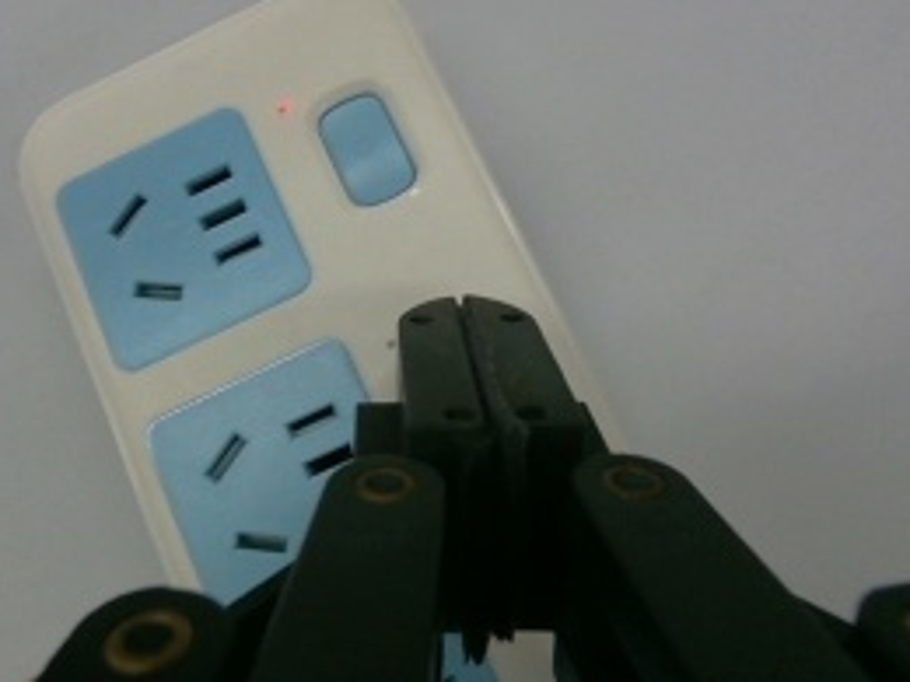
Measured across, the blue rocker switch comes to 0.5 inches.
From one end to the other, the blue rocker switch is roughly 0.7 inches.
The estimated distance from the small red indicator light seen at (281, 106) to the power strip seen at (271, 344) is 1.5 inches.
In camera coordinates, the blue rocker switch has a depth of 4.8 inches.
